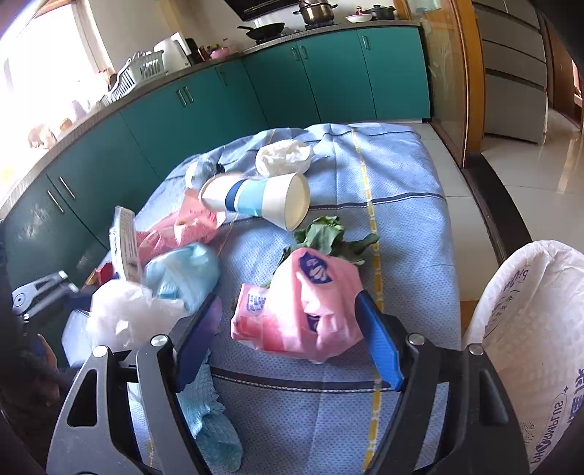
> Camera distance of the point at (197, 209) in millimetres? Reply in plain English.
From the lens, the point at (197, 209) is about 246mm away.
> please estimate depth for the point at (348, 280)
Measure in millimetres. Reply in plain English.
The image puts the point at (348, 280) at a depth of 115mm.
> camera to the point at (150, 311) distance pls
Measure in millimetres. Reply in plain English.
From the viewpoint of this photo, the point at (150, 311) is 118mm away.
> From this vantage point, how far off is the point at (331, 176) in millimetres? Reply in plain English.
From where the picture was taken, the point at (331, 176) is about 259mm away.
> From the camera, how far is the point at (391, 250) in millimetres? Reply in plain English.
The distance from the camera to the point at (391, 250) is 169mm.
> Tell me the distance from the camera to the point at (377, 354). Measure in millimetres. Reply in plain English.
Looking through the camera, the point at (377, 354) is about 78mm away.
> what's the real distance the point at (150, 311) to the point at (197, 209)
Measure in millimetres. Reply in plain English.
The Euclidean distance from the point at (150, 311) to the point at (197, 209) measures 152mm.
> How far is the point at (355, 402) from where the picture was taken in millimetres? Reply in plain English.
The image puts the point at (355, 402) at a depth of 104mm.
